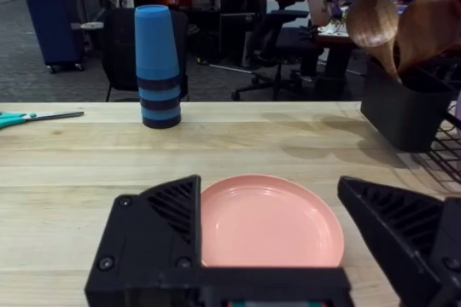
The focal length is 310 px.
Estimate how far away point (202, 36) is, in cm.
306.7
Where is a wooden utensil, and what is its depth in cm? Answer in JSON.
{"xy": [431, 22], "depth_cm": 40.3}
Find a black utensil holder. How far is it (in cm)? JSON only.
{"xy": [405, 107], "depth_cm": 43.0}
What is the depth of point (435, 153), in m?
0.466
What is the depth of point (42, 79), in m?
2.801
